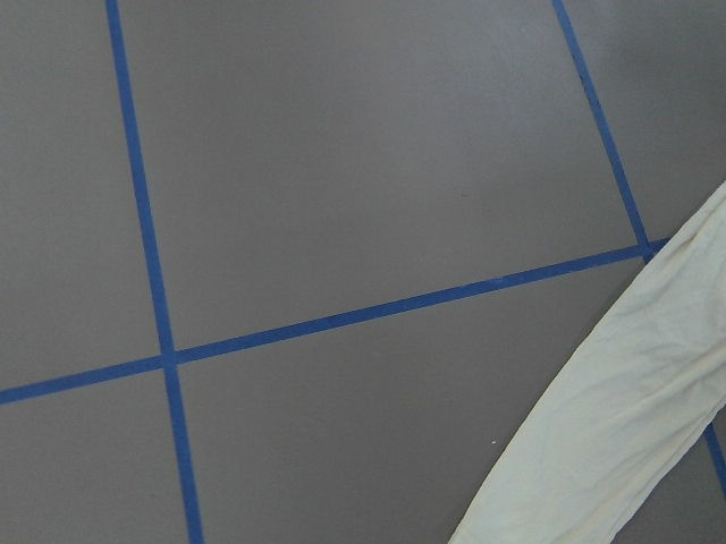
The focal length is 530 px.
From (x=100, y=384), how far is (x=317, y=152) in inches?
9.71

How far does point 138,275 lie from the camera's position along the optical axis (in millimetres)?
408

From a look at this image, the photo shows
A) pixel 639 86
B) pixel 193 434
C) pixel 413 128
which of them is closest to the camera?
pixel 193 434

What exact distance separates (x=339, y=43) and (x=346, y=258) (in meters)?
0.197

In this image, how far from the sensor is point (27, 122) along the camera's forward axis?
426 mm

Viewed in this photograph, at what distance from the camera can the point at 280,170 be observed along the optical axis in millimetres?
437

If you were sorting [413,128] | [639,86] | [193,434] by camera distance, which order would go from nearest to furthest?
[193,434]
[413,128]
[639,86]

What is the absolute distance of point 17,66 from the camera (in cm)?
43.6

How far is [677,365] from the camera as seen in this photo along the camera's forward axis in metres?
0.428

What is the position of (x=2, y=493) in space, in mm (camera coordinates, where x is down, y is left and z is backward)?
(153, 253, -367)

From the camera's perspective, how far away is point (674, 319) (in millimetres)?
436

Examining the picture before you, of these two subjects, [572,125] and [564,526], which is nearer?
[564,526]

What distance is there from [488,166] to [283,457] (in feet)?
0.953

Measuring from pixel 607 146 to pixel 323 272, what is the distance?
27.7 centimetres

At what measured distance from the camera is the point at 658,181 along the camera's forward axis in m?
0.467

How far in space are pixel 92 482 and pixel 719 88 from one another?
0.631 metres

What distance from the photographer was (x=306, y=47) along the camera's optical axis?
1.521 ft

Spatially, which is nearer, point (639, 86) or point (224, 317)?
point (224, 317)

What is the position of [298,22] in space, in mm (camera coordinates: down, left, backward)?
(-225, 57, -468)

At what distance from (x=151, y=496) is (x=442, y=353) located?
238 millimetres

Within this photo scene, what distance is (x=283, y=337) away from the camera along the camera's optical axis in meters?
0.408

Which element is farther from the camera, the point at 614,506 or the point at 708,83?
the point at 708,83

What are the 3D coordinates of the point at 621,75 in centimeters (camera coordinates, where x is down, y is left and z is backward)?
(-18.5, -23.8, -48.7)
